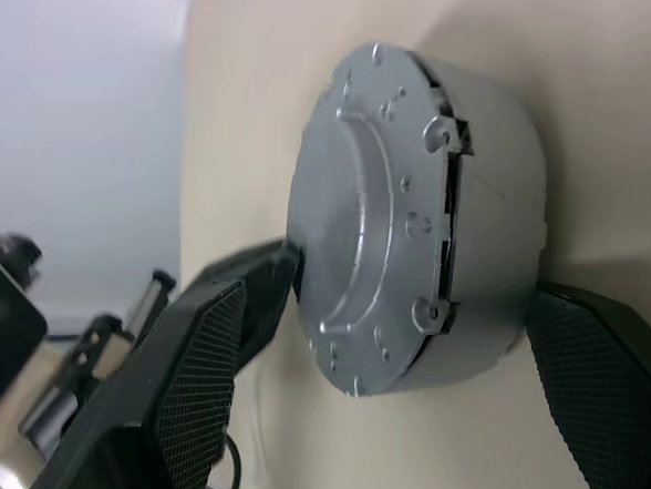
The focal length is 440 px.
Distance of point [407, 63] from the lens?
8.7 centimeters

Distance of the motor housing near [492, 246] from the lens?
7.9 centimeters

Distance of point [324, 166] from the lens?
11.6 centimeters

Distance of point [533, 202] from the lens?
8.1 centimeters

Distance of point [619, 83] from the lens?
8.4 centimeters

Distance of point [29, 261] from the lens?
17.9 centimeters

